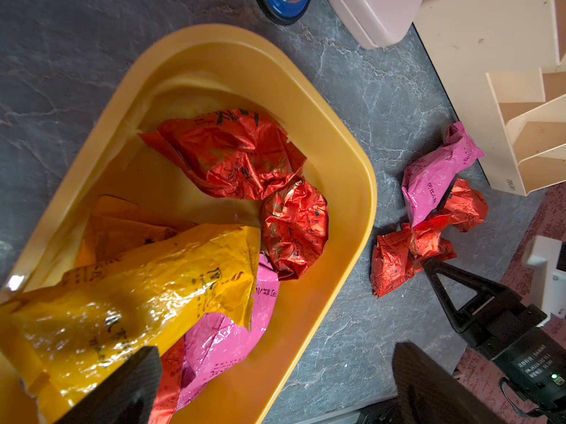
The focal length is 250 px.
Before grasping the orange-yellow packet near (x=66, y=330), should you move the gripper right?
No
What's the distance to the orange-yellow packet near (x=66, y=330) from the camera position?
The depth is 86 mm.
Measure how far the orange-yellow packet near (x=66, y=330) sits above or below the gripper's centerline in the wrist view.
Go 16 mm up.
